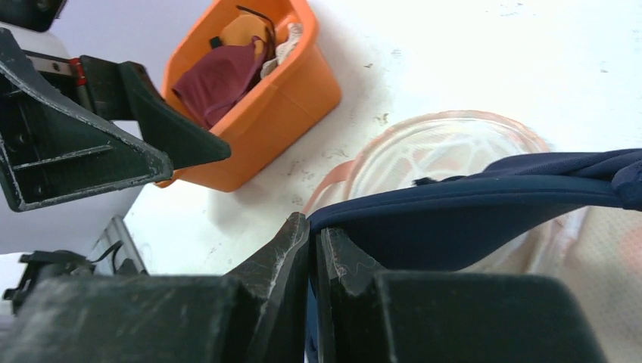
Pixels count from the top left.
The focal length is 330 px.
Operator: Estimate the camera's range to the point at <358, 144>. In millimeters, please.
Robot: ~368 millimeters
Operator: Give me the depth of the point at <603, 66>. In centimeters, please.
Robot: ~24.4 centimeters
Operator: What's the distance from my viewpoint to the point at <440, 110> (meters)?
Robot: ~0.319 meters
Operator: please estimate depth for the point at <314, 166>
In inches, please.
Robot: ~15.6 inches
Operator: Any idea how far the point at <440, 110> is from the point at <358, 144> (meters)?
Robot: ~0.093 meters
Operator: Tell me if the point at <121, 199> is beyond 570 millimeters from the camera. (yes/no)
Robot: Yes
